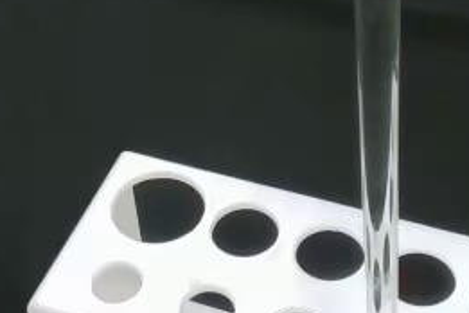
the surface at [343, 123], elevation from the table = 0 millimeters.
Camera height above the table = 361 millimeters.
